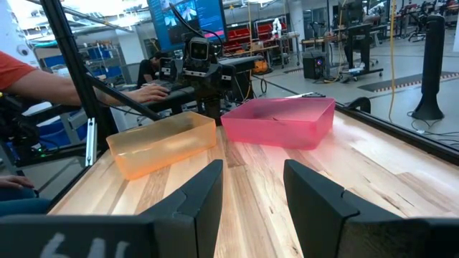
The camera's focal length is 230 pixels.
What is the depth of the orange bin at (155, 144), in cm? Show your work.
Actual size ≈ 24.8 cm
Edge pixels: (114, 159), (215, 127)
Apparent size = √((215 - 114)² + (159 - 127)²) = 106 px
Depth = focal length × actual size / apparent size = 230 × 24.8 / 106 = 53.8 cm
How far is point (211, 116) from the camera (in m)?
0.757
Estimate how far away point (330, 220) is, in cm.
6.4
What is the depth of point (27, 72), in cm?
68.1
